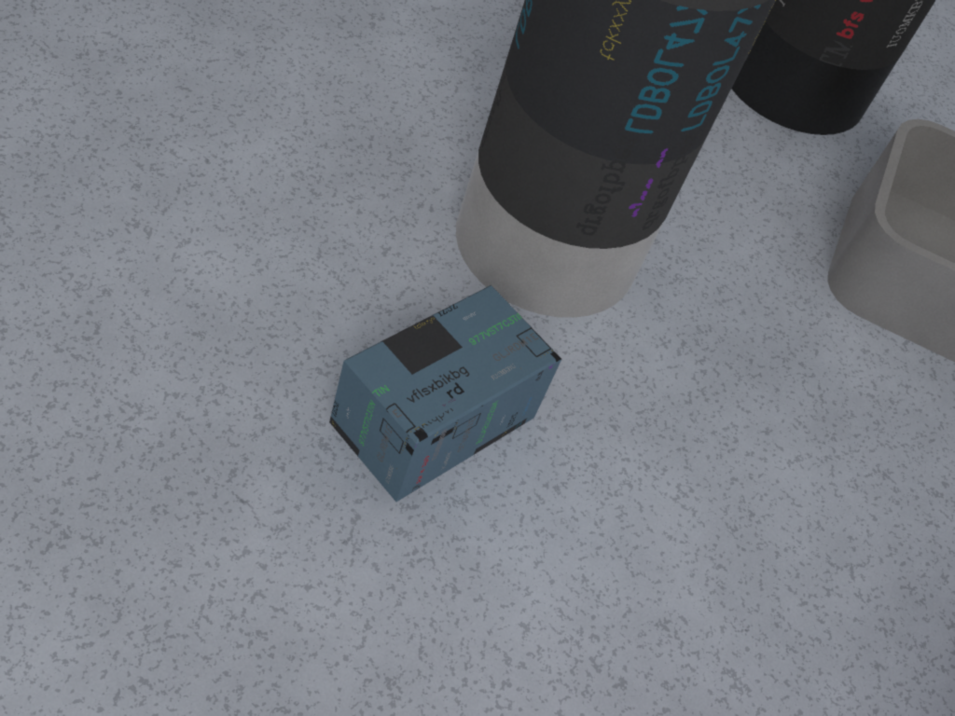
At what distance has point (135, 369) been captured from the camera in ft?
1.324

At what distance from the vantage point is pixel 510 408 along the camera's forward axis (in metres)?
0.403

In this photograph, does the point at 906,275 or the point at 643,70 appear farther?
the point at 906,275

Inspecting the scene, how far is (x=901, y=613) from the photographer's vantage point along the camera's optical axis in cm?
41.5

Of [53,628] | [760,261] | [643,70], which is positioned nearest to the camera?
[53,628]

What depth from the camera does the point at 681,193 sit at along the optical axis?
523 mm

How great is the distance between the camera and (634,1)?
35.2cm

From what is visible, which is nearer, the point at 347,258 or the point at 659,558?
the point at 659,558

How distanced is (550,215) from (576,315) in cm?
5.5

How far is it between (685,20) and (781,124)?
23.1cm

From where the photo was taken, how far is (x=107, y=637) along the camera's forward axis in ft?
1.135

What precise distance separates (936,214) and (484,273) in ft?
0.756

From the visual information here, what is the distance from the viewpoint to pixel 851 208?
53.5 cm

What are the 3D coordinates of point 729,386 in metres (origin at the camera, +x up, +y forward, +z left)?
(-0.011, 0.461, -0.097)

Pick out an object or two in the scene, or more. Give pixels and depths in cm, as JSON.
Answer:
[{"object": "box", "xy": [441, 391], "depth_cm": 38.1}]

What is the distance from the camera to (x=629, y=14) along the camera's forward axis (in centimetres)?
35.6

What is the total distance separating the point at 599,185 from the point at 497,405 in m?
0.083

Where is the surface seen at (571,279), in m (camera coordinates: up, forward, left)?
(0.029, 0.445, -0.035)
